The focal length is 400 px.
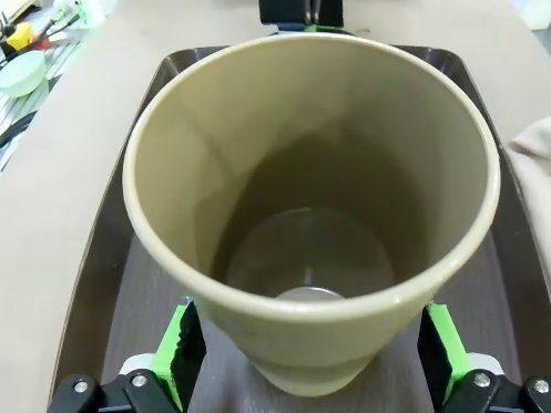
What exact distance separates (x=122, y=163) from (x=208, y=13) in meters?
0.28

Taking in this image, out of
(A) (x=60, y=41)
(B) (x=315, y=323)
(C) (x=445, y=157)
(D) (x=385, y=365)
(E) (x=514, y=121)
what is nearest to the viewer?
(B) (x=315, y=323)

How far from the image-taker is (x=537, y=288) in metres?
0.20

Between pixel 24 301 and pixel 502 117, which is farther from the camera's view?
pixel 502 117

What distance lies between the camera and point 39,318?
24.2 centimetres

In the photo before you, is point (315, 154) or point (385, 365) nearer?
point (315, 154)

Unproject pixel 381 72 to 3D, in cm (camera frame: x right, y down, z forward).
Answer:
(2.9, -3.7, 10.4)

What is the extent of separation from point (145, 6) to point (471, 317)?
55.0 centimetres

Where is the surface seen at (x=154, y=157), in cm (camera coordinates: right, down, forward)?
(-3.0, -1.2, 9.5)

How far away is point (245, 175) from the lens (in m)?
0.14

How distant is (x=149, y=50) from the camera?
42.7 cm

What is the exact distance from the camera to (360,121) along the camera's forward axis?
0.396 feet

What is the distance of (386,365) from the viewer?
0.21m

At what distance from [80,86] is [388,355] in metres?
0.40

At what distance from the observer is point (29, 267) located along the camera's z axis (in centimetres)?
26.8

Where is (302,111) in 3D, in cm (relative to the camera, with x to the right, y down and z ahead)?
(0.8, -3.0, 12.4)

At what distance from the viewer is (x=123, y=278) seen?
0.25 meters

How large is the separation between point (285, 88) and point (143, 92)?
0.30 m

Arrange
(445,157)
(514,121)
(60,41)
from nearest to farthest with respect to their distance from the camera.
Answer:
(445,157), (514,121), (60,41)

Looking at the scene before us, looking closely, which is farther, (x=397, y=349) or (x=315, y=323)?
(x=397, y=349)

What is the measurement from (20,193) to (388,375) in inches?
13.01

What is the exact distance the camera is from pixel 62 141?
34.8 cm

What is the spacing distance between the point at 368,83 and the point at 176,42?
0.38 meters
